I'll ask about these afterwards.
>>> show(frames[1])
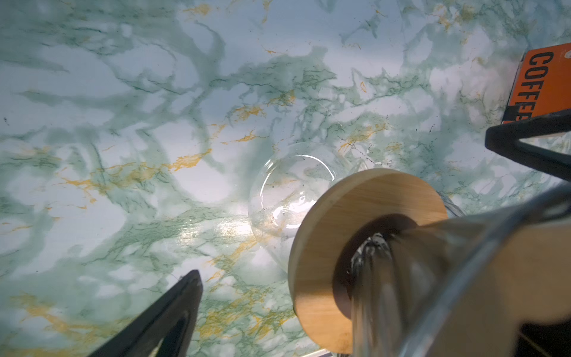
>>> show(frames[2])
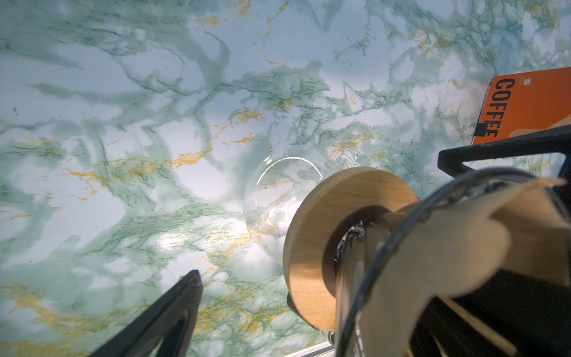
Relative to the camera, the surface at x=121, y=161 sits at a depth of 0.171 m.
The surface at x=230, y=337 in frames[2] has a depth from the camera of 0.234 m.
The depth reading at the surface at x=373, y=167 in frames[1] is 0.246 m.
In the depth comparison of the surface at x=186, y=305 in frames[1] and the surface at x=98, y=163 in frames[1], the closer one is the surface at x=186, y=305 in frames[1].
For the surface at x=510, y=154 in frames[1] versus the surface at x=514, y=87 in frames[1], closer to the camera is the surface at x=510, y=154 in frames[1].
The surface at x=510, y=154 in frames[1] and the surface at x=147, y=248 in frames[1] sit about 0.289 m from each other.
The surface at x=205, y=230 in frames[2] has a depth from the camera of 0.205 m.
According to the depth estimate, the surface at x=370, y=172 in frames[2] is 0.117 m from the camera.
